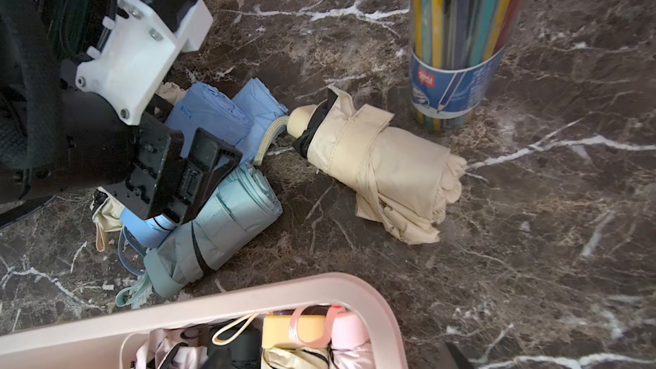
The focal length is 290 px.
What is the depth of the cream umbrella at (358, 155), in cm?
25.5
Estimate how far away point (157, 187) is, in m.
0.198
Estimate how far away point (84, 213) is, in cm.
40.2
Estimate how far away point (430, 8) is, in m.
0.164
